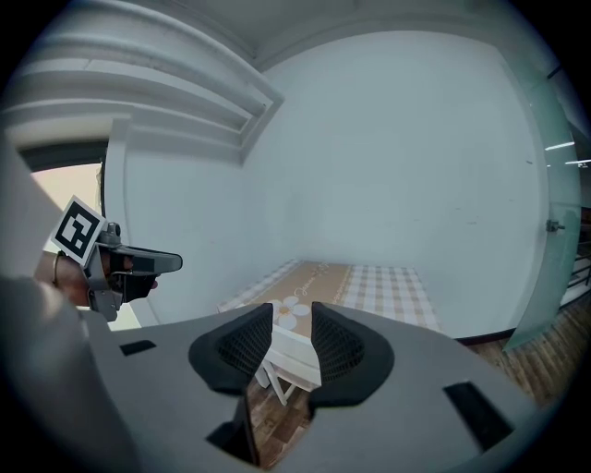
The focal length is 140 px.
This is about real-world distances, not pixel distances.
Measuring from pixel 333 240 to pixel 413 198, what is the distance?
544 millimetres

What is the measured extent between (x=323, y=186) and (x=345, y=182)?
0.471ft

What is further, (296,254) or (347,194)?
(296,254)

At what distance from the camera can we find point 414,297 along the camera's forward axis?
41.7 centimetres

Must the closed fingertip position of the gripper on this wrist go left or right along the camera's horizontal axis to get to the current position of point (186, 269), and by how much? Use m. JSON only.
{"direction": "left", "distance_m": 0.706}

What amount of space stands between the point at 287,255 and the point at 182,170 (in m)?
0.980

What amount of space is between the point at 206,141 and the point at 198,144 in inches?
3.22

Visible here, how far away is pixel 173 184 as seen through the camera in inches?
27.48

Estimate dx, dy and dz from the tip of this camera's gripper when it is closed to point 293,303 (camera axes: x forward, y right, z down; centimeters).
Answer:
(40.4, 0.1, 21.5)

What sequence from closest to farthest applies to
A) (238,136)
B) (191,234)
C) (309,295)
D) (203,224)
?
1. (309,295)
2. (191,234)
3. (203,224)
4. (238,136)

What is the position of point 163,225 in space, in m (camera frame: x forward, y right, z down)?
(0.660, -0.785, -0.052)

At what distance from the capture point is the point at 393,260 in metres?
0.735

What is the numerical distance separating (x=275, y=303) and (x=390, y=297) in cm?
45.0

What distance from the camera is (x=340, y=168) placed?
798 millimetres

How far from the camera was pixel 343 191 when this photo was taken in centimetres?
81.7

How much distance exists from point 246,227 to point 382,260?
3.642 feet

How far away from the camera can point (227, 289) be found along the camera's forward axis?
1.042m

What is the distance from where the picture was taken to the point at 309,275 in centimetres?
72.7

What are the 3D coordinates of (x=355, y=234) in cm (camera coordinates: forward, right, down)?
(82.8, 37.5, -0.2)

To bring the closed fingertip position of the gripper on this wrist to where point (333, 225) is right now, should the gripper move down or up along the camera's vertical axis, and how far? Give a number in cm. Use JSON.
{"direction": "up", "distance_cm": 10.9}

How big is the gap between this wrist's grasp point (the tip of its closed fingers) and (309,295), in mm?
496

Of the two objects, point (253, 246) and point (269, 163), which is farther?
point (253, 246)

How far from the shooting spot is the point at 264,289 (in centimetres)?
62.8

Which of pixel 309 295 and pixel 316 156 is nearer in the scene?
pixel 309 295

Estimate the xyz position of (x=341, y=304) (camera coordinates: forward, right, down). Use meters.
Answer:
(0.472, 0.172, 0.258)

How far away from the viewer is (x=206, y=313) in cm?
85.7

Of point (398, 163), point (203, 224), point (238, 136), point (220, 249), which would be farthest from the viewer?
point (238, 136)
